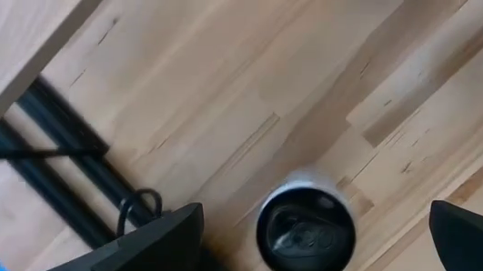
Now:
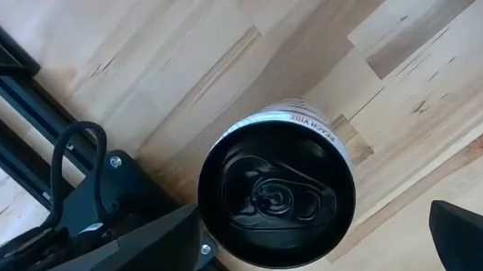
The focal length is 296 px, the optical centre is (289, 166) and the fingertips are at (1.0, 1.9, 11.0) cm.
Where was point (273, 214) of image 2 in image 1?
[304, 246]
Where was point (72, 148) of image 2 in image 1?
[131, 210]
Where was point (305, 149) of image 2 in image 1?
[321, 201]
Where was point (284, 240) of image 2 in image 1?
[312, 264]
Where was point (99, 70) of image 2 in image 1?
[155, 148]
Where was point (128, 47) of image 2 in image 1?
[179, 131]
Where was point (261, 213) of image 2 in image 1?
[296, 246]
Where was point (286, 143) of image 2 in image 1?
[310, 198]
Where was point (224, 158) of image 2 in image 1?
[271, 211]
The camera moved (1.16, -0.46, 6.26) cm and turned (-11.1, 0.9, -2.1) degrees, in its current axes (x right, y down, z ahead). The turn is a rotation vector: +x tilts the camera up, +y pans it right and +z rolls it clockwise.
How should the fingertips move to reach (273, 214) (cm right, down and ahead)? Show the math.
Match in image 1: (304, 246)
Lens distortion: small
Corrected for the turn = (304, 246) rotated by (11.1, -0.9, 2.1) degrees = (297, 187)
Shift in y = 187 - 214 = -27 px
Pixels from centre = 187 - 166 = 21 px
Depth = (focal length * move down - pixels from centre * move ahead) / shift = (296 * (-0.46) - 21 * 6.26) / (-27) = (-136.16 - 131.46) / (-27) = -267.62 / (-27) = 9.9 cm
Right of the camera = (x - centre x) * depth / focal length = (273 - 289) * 9.9 / 296 = -0.5 cm
Down from the camera = (y - centre y) * depth / focal length = (214 - 166) * 9.9 / 296 = 1.6 cm
From the fingertips = (right, down, depth) - fingertips = (-0.5, 1.6, 9.9) - (1.0, 1.9, 11.0) = (-1.5, -0.3, -1.1) cm
If I closed now, would that point be between the fingertips? yes
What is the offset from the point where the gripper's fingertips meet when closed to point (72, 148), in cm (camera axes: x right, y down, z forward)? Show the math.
Match in image 1: (131, 210)
Lens distortion: small
Corrected for the turn = (131, 210) rotated by (11.1, -0.9, 2.1) degrees = (126, 147)
Shift in x = 126 - 72 = 54 px
Pixels from centre = 126 - 289 = -163 px
Depth = (focal length * move right - pixels from centre * move ahead) / shift = (296 * 1.16 - (-163) * 6.26) / 54 = (343.36 - (-1020.38)) / 54 = 1363.74 / 54 = 25.3 cm
Right of the camera ≈ -18.8 cm
Down from the camera ≈ -1.5 cm
From the fingertips = (right, down, depth) - fingertips = (-18.8, -1.5, 25.3) - (1.0, 1.9, 11.0) = (-19.8, -3.4, 14.3) cm
If I closed now, would that point be between the fingertips? no
